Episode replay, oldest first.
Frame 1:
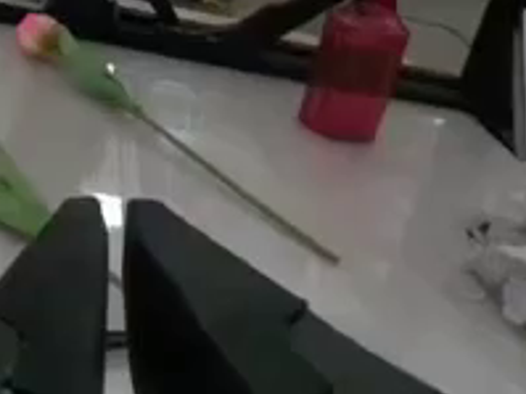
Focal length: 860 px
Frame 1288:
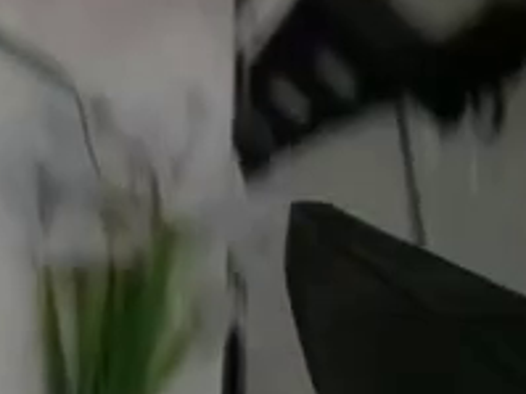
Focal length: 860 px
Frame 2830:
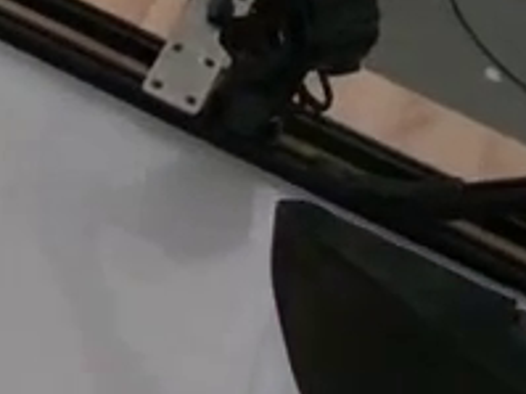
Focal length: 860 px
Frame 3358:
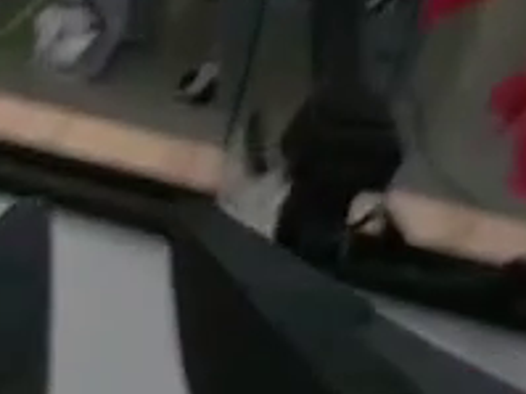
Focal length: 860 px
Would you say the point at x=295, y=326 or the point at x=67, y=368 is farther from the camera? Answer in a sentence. The point at x=67, y=368 is further away.
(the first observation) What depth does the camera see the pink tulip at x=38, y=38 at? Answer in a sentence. I'd estimate 0.657 meters.
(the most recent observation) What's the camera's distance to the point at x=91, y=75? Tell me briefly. Looks like 2.957 meters.
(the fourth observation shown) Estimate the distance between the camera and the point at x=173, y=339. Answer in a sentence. The camera is 0.671 meters from the point at x=173, y=339.
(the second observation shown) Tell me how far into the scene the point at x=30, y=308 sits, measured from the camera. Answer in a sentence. That's 0.339 meters.
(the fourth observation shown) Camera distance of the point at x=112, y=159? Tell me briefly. Around 0.847 meters.
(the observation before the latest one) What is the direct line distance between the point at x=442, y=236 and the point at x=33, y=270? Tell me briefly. Straight line: 0.330 meters.
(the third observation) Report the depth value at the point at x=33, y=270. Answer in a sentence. The camera is 0.566 meters from the point at x=33, y=270.
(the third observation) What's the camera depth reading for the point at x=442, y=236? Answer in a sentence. It's 0.729 meters away.
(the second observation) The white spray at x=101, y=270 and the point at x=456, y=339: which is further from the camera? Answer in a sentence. It's the white spray at x=101, y=270.
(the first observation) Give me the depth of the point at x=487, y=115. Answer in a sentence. Its depth is about 0.813 meters.
